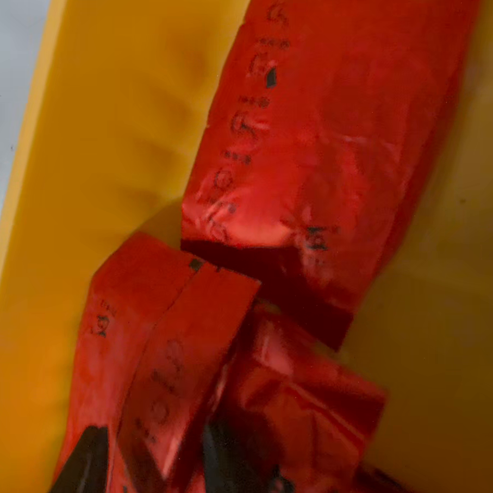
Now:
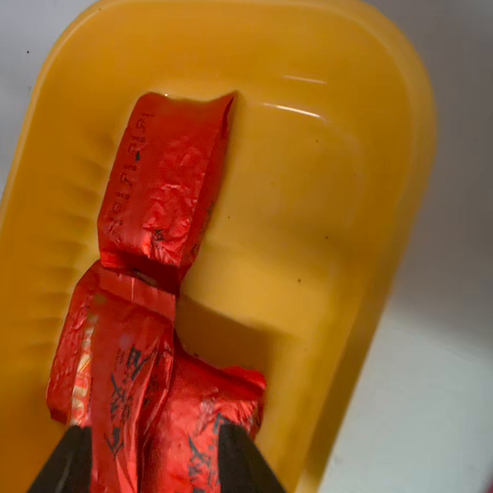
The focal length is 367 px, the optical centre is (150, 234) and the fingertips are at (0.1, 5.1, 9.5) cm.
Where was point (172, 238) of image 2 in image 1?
[345, 242]
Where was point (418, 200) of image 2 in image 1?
out of view
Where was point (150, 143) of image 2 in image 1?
[297, 53]
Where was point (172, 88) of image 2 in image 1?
out of view
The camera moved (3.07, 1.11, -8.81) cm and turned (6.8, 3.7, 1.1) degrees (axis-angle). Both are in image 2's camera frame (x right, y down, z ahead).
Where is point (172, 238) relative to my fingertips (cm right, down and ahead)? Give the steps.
In image 1: (345, 242)
Lens distortion: small
Without the rotation = (345, 242) rotated by (-6.8, -3.7, -1.1) degrees = (318, 282)
Parallax in x = 318 - 172 = 146 px
Pixels from centre = 318 - 150 = 168 px
Depth = (focal length * move right - pixels from centre * move ahead) / parallax = (367 * 3.07 - 168 * (-8.81)) / 146 = (1126.69 - (-1480.08)) / 146 = 2606.77 / 146 = 17.9 cm
Right of the camera = (x - centre x) * depth / focal length = (172 - 150) * 17.9 / 367 = 1.1 cm
Down from the camera = (y - centre y) * depth / focal length = (238 - 234) * 17.9 / 367 = 0.2 cm
From the fingertips = (right, down, depth) - fingertips = (1.1, 0.2, 17.9) - (0.1, 5.1, 9.5) = (1.0, -4.9, 8.4) cm
Between the fingers? no
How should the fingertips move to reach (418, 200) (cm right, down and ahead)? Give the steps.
In image 1: out of view, so can't triangulate
Estimated depth ~ 10.2 cm
Right of the camera = (x - centre x) * depth / focal length = (418 - 150) * 10.2 / 367 = 7.4 cm
Down from the camera = (y - centre y) * depth / focal length = (200 - 234) * 10.2 / 367 = -0.9 cm
From the fingertips = (right, down, depth) - fingertips = (7.4, -0.9, 10.2) - (0.1, 5.1, 9.5) = (7.3, -6.0, 0.7) cm
Between the fingers? no
